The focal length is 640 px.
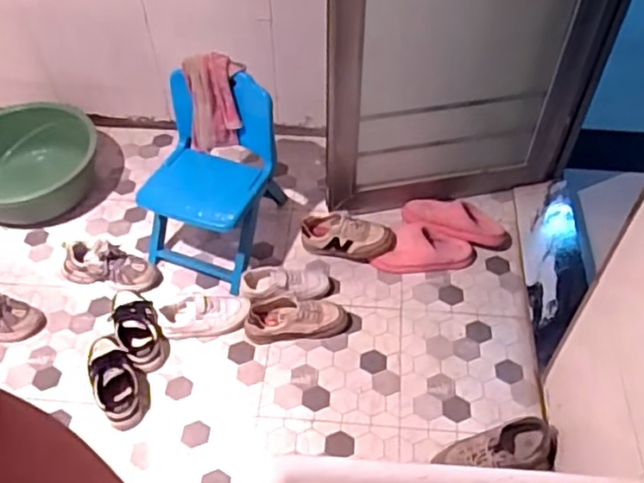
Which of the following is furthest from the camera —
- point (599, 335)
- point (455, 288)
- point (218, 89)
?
point (455, 288)

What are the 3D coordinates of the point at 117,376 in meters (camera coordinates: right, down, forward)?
(-0.433, 0.286, 1.358)

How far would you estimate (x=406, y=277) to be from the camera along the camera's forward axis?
159.4 centimetres

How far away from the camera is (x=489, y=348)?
4.828 ft

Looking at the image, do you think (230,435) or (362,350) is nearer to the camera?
(230,435)

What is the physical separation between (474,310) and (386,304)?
211 millimetres

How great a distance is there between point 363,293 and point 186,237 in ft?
1.537

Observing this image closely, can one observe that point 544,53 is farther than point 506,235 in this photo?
No

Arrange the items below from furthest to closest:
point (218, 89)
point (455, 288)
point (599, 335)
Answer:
point (455, 288), point (218, 89), point (599, 335)

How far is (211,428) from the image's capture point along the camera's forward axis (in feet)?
4.425

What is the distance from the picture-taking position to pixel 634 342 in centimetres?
122.4

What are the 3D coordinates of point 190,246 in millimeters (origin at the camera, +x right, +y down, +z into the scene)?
(-338, 12, 1645)

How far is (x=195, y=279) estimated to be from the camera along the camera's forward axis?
160.3cm

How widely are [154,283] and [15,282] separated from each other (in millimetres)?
356

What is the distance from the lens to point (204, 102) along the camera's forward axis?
1.474 meters

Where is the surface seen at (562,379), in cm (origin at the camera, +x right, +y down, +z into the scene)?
(49.1, 28.1, 130.5)

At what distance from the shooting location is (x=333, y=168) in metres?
1.629

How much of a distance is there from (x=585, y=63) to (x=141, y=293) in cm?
121.5

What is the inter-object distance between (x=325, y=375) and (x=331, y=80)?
2.429ft

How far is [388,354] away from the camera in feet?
4.785

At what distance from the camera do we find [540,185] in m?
1.785

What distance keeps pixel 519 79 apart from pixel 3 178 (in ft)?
4.670

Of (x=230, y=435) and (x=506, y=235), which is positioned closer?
(x=230, y=435)
